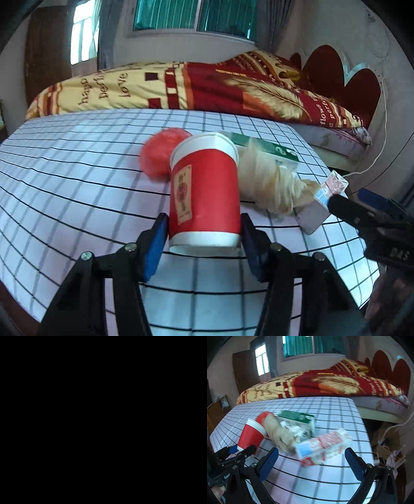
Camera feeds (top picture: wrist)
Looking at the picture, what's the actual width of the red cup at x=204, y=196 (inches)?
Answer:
Approximately 2.0 in.
